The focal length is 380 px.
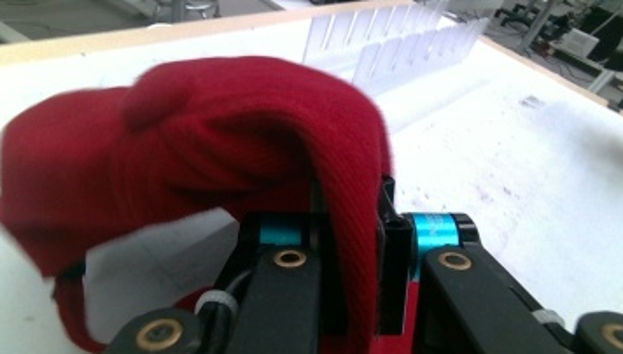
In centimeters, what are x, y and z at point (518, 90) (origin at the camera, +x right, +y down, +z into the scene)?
(29.8, -12.5, 54.4)

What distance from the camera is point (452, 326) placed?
0.201 feet

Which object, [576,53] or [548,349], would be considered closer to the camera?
[548,349]

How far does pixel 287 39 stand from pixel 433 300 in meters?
0.451

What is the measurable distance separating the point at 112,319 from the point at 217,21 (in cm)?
41.7

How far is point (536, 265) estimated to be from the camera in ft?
0.946

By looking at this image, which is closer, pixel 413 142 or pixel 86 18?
pixel 413 142

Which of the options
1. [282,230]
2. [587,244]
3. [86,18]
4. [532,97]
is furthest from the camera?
[86,18]

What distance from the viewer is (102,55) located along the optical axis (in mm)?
349

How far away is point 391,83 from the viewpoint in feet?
1.410

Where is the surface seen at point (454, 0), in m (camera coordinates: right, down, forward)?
(0.877, -1.083, 2.334)

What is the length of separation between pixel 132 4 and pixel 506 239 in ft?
6.353

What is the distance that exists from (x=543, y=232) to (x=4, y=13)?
6.500ft

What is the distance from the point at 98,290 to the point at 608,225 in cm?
42.0

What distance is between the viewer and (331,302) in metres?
0.084

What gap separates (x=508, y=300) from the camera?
62mm

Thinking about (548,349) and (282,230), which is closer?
(548,349)

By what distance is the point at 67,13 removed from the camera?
163.1 centimetres

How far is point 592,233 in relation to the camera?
336mm

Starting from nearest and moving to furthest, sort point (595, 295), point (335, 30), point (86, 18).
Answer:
point (595, 295) → point (335, 30) → point (86, 18)

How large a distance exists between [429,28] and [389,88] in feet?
0.635

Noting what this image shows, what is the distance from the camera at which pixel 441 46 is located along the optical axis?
18.29 inches

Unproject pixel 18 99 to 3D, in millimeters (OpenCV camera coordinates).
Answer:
(-218, -58, 281)
